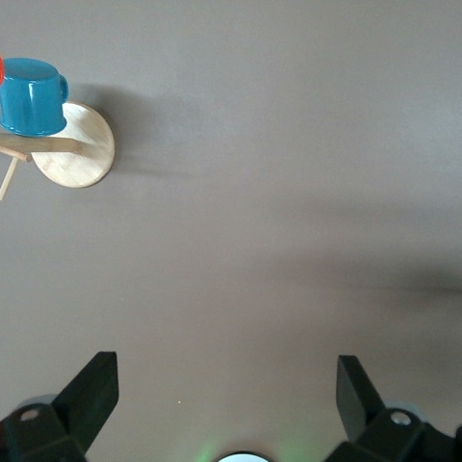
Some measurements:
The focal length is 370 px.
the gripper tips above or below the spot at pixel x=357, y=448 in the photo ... Above.
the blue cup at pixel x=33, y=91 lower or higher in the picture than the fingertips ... Higher.
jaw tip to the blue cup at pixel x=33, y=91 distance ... 16.5 inches.
